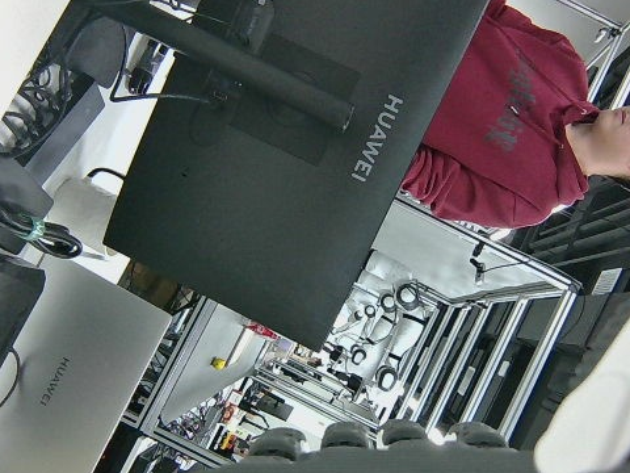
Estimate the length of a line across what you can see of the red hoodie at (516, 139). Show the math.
Real span ≈ 48.4 cm
Edges: (476, 223), (566, 39)
Span in pixels = √((566 - 476)² + (223 - 39)²) = 205 px
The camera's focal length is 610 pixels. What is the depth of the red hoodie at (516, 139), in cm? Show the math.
Distance from the camera = focal length × real span / span in pixels = 610 × 48.4 / 205 = 144.0 cm
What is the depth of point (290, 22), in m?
0.729
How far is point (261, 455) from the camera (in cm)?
21.3
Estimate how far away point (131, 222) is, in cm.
77.2
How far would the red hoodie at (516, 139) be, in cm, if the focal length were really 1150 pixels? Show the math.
Distance from the camera = focal length × real span / span in pixels = 1150 × 48.4 / 205 = 271.5 cm
